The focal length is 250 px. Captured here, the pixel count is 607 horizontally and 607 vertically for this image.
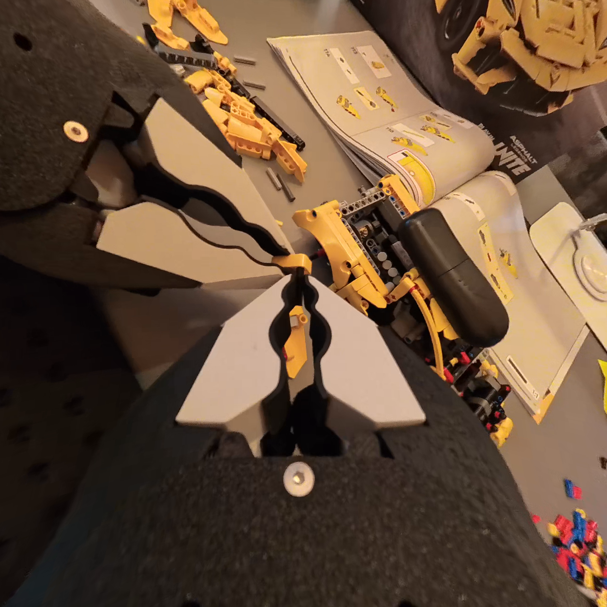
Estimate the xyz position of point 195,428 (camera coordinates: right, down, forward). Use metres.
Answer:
(-0.027, 0.031, 0.063)

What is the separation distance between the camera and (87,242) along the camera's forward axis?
0.09 meters

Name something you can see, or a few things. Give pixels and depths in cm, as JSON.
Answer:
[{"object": "yellow sub-assembly", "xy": [249, 125], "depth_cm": 24.3}]

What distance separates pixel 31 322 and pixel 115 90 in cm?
13.2

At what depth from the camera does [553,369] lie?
0.30 m

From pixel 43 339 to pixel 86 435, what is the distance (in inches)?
2.30

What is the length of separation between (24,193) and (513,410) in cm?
38.9

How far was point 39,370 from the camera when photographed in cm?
13.8

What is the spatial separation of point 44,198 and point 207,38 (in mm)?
308

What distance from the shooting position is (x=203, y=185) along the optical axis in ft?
0.37

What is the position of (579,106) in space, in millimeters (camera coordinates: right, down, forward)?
(319, -227, 294)

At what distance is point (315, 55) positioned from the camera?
1.025 ft

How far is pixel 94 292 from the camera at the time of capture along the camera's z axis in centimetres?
17.3

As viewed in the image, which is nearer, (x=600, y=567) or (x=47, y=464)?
(x=47, y=464)

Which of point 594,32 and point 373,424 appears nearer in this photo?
point 373,424

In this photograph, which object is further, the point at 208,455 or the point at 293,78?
the point at 293,78

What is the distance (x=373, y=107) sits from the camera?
1.061 feet

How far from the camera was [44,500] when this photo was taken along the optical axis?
0.410ft
